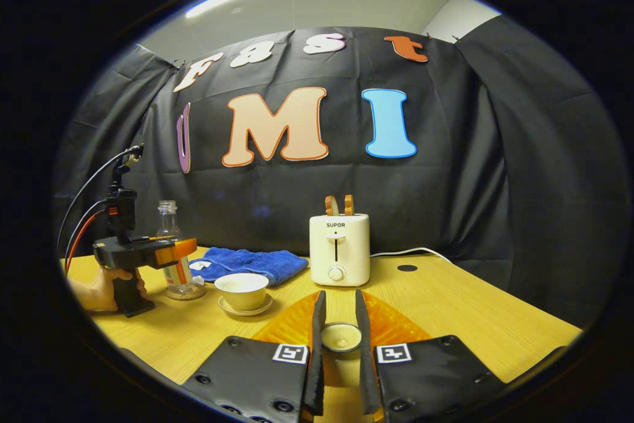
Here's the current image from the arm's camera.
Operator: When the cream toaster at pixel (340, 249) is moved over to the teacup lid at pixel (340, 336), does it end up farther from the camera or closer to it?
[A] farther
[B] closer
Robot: B
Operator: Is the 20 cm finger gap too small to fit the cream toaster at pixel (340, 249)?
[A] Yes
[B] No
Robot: B
